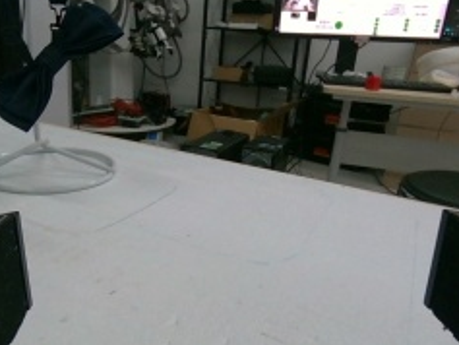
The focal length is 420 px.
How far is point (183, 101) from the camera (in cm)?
338.7
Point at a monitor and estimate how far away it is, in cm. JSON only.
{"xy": [376, 8], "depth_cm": 151.6}
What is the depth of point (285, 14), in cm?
162.3
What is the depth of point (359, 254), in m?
0.294
